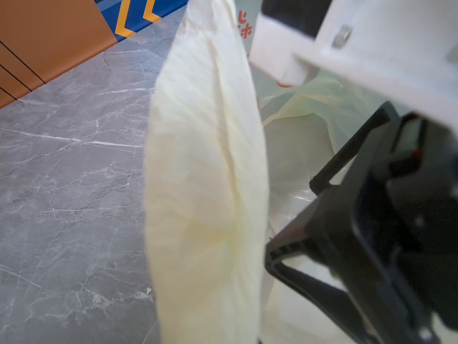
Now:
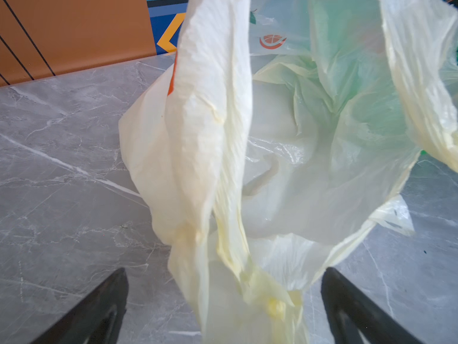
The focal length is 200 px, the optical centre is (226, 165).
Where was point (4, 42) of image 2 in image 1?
[2, 67]
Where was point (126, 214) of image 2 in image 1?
[110, 158]
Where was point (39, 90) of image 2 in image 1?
[36, 96]
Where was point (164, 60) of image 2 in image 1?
[124, 44]
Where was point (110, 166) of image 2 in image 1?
[95, 131]
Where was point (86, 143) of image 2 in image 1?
[76, 121]
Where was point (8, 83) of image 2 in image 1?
[15, 99]
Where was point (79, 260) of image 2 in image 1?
[85, 191]
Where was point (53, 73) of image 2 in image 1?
[44, 82]
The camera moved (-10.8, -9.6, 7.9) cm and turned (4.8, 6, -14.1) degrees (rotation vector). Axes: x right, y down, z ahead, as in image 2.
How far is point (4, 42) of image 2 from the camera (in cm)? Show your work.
In image 1: (2, 67)
Lens distortion: small, but non-square pixels can throw off triangulation
Estimated depth ≈ 32.6 cm
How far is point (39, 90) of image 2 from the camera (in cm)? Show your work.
In image 1: (36, 96)
Lens distortion: small, but non-square pixels can throw off triangulation
Estimated depth ≈ 34.2 cm
